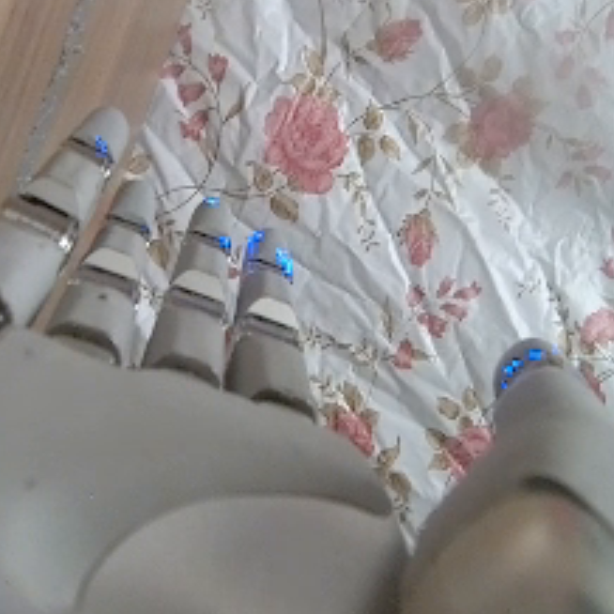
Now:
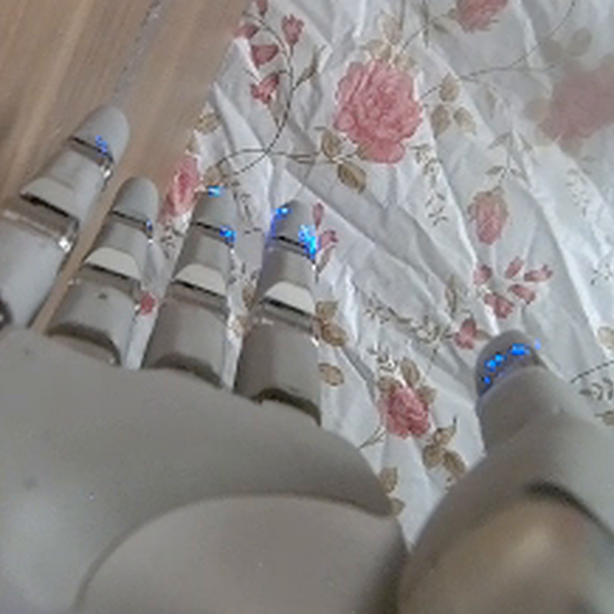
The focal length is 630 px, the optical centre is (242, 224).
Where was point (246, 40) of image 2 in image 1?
[173, 80]
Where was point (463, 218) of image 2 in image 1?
[393, 242]
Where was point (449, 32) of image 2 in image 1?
[369, 63]
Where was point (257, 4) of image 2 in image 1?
[182, 44]
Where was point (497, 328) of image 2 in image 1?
[432, 347]
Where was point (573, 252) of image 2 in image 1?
[499, 268]
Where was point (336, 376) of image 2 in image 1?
hidden
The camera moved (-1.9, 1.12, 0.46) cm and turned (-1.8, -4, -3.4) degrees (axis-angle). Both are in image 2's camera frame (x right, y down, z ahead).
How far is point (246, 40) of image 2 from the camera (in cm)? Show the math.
Same point in image 1: (173, 80)
Lens distortion: small, but non-square pixels can throw off triangulation
Depth ≈ 54.7 cm
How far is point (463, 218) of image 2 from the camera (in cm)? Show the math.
Same point in image 1: (393, 242)
Lens distortion: small
With the camera's turn undone = (393, 242) rotated by (1.8, 4, 3.4) degrees = (439, 233)
Parallax in x = 439 - 463 = -24 px
Pixels from centre = 439 - 242 = 197 px
Depth = (focal length · move right - pixels from centre · move ahead) / parallax = (630 · (-1.9) - 197 · 0.46) / (-24) = (-1197 - 90.62) / (-24) = -1287.62 / (-24) = 53.7 cm
